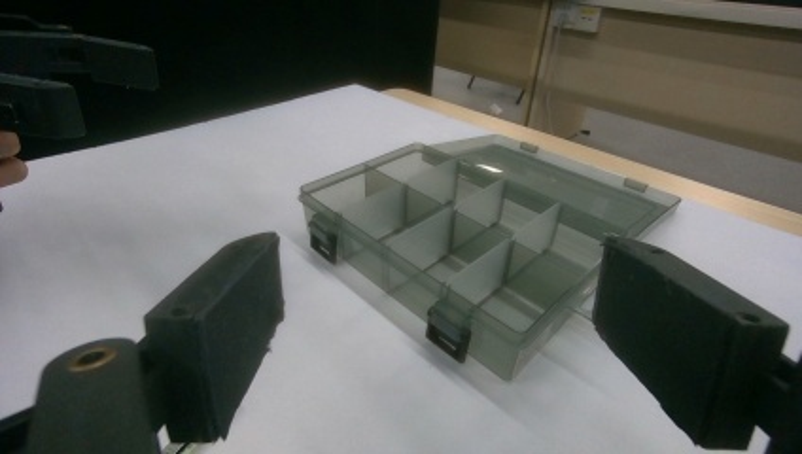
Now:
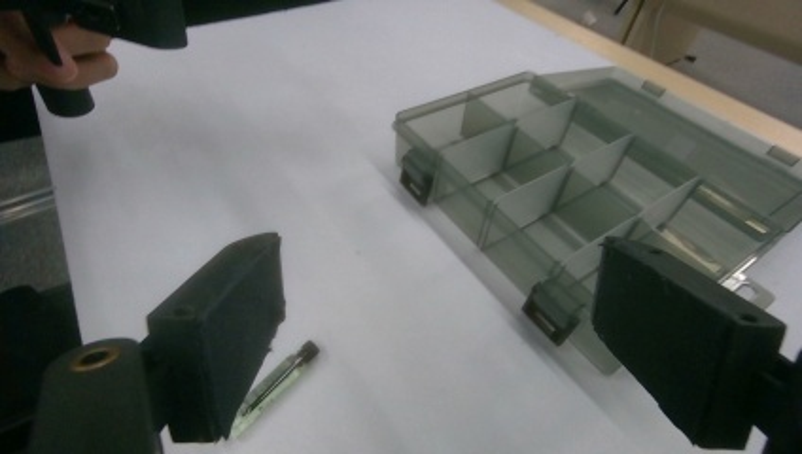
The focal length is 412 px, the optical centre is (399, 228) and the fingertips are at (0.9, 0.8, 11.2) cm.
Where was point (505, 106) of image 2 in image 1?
[401, 173]
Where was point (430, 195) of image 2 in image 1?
[338, 253]
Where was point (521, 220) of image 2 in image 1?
[420, 261]
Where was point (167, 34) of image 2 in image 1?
[66, 125]
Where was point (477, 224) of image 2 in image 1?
[379, 269]
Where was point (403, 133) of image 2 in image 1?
[308, 203]
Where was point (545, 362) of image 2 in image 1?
[451, 379]
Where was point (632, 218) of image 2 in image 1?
[505, 240]
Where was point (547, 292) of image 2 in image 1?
[441, 313]
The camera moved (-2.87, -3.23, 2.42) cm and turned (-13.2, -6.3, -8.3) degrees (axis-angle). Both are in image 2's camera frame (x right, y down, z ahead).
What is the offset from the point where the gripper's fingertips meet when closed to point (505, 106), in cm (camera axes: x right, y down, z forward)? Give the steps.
Same point in image 1: (401, 173)
Lens distortion: small
Corrected for the turn = (401, 173) rotated by (13.2, 6.3, 8.3) degrees = (464, 75)
Shift in x = 464 − 505 = -41 px
Pixels from centre = 464 − 399 = 65 px
Depth = (focal length × move right − pixels from centre × move ahead) / shift = (412 × (-2.87) − 65 × 2.42) / (-41) = (-1182.44 − 157.3) / (-41) = -1339.74 / (-41) = 32.7 cm
Right of the camera = (x − centre x) × depth / focal length = (505 − 399) × 32.7 / 412 = 8.4 cm
Down from the camera = (y − centre y) × depth / focal length = (106 − 228) × 32.7 / 412 = -9.7 cm
From the fingertips = (right, down, depth) − fingertips = (8.4, -9.7, 32.7) − (0.9, 0.8, 11.2) = (7.5, -10.5, 21.5) cm
Would closing now pinch that exact spot? no
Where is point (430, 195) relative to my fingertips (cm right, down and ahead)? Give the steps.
Same point in image 1: (338, 253)
Lens distortion: small
Corrected for the turn = (338, 253) rotated by (13.2, 6.3, 8.3) degrees = (387, 152)
Shift in x = 387 − 430 = -43 px
Pixels from centre = 387 − 399 = -12 px
Depth = (focal length × move right − pixels from centre × move ahead) / shift = (412 × (-2.87) − (-12) × 2.42) / (-43) = (-1182.44 − (-29.04)) / (-43) = -1153.4 / (-43) = 26.8 cm
Right of the camera = (x − centre x) × depth / focal length = (430 − 399) × 26.8 / 412 = 2.0 cm
Down from the camera = (y − centre y) × depth / focal length = (195 − 228) × 26.8 / 412 = -2.1 cm
From the fingertips = (right, down, depth) − fingertips = (2.0, -2.1, 26.8) − (0.9, 0.8, 11.2) = (1.1, -2.9, 15.6) cm
Would closing now pinch that exact spot? no
